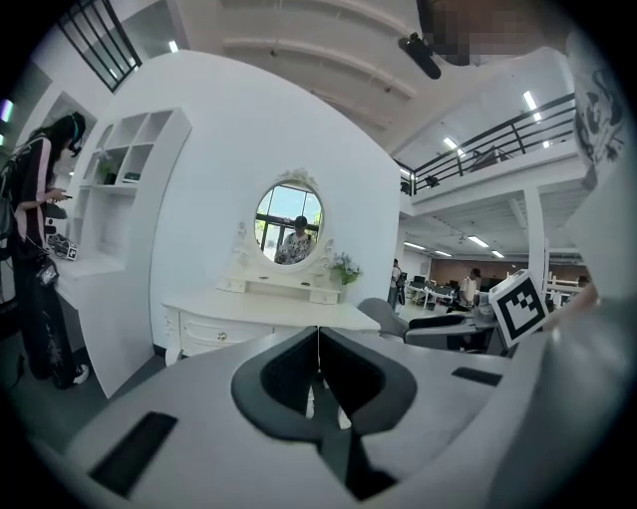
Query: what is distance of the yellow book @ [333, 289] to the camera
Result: I don't see any yellow book in this image.
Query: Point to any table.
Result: [253, 319]
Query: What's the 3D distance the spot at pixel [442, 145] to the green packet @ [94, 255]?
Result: This photo doesn't show any green packet.
